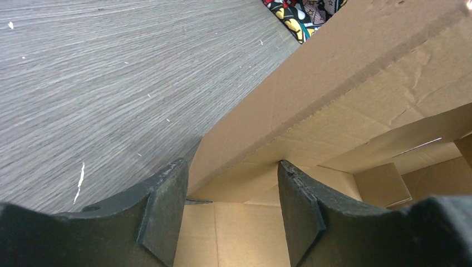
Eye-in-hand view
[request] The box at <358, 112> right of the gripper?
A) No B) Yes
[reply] B
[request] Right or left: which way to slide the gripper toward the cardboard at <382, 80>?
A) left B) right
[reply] B
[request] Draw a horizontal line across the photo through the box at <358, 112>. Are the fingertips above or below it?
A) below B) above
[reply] A
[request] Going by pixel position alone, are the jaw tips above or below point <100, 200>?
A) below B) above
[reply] B
